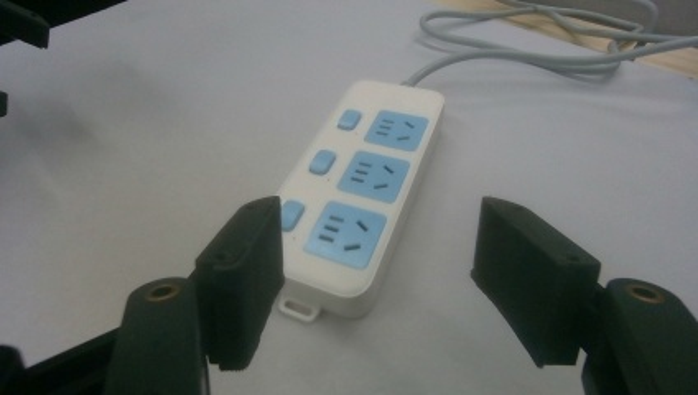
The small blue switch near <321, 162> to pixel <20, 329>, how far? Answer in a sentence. Going straight from the small blue switch near <321, 162> to pixel <20, 329> covers 190 millimeters.
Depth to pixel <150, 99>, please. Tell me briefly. Along the camera's viewing axis, pixel <150, 99> is 324 millimeters out.
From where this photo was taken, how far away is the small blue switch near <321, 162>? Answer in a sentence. The scene depth at the small blue switch near <321, 162> is 215 millimeters.
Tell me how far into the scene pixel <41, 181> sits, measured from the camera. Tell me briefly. Pixel <41, 181> has a depth from the camera of 267 millimeters.
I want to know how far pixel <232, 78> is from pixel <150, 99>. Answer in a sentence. Taking depth into account, pixel <232, 78> and pixel <150, 99> are 76 millimeters apart.
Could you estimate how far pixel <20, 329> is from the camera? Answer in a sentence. Seen from the camera, pixel <20, 329> lies at a depth of 195 millimeters.
